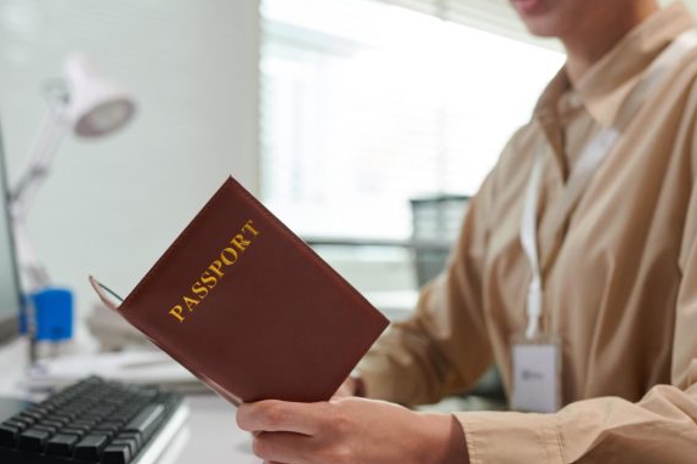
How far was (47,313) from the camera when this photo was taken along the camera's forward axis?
150cm

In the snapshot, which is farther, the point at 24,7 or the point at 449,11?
the point at 449,11

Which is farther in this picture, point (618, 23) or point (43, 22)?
point (43, 22)

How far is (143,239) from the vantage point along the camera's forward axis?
310 cm

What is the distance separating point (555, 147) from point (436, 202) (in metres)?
1.22

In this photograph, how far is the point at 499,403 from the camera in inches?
69.2

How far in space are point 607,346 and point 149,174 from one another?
249 centimetres

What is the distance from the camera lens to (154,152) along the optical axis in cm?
316

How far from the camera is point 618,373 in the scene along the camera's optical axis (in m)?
0.94

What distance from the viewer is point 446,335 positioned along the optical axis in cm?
128

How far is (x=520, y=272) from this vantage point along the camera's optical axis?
1.14m

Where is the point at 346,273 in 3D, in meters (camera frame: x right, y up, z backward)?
(-0.01, -0.22, -4.03)

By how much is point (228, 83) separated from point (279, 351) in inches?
118

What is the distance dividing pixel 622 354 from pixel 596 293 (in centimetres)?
8

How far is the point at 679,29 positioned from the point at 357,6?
10.0 ft

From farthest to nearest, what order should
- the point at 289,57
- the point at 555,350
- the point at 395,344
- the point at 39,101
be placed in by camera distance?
the point at 289,57 > the point at 39,101 > the point at 395,344 > the point at 555,350

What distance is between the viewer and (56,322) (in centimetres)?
150

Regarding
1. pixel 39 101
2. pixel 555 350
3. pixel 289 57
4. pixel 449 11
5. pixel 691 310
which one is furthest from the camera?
pixel 449 11

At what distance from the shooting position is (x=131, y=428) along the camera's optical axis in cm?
69

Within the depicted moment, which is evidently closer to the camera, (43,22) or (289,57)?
(43,22)

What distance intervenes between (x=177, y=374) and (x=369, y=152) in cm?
293

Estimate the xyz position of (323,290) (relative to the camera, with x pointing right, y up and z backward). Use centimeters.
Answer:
(-2, -4, -54)

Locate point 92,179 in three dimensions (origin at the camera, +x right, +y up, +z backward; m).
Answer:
(-0.99, 0.20, -2.96)
